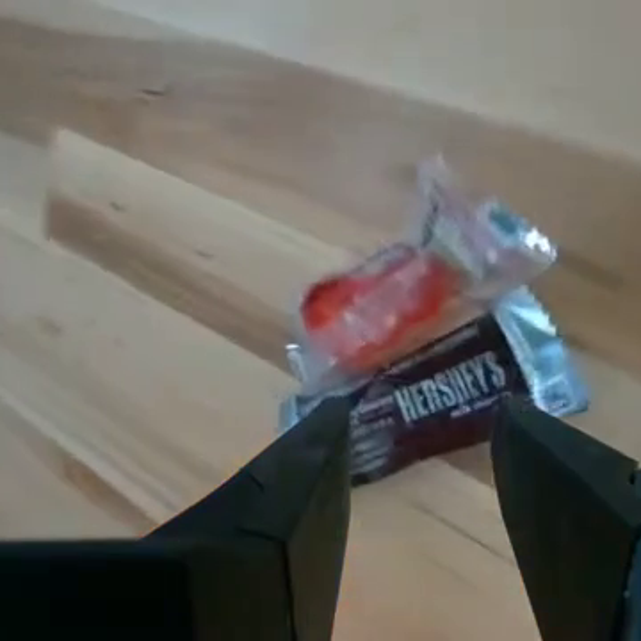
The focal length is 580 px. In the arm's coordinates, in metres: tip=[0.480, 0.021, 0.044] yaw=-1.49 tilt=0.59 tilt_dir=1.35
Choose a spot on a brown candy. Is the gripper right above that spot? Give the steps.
Brown candy: at (428, 408)
Where the gripper would land: (494, 374)
Gap right in the image: about -0.017 m
Gap up in the image: about -0.011 m
Image right, in the arm's axes = (cos(yaw), sin(yaw)) = (cos(-1.49), sin(-1.49)) = (0.081, -0.997)
Image up, in the arm's axes = (-sin(yaw), cos(yaw)) = (0.997, 0.081)
Move = gap right * image right + gap up * image up = -0.017 * (0.081, -0.997) + (-0.011) * (0.997, 0.081) = (-0.012, 0.016) m
Goal = tip + move = (0.480, 0.021) + (-0.012, 0.016) = (0.468, 0.037) m
Length of the move = sqrt((-0.012)^2 + 0.016^2) = 0.02000 m
Lined up (within 0.02 m)? 0.02000 >= 0.02, so no
